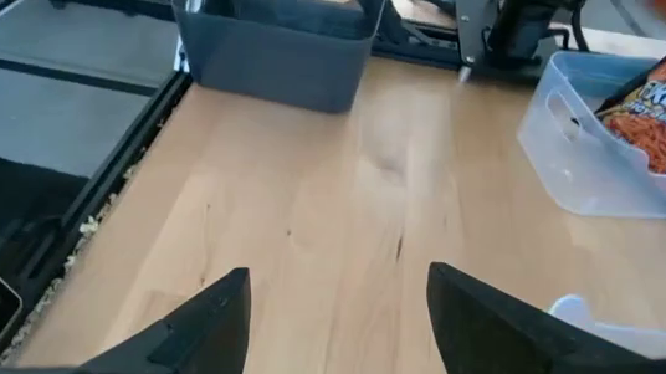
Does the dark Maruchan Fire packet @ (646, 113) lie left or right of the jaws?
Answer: Right
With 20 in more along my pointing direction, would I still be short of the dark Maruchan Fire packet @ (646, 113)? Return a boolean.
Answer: False
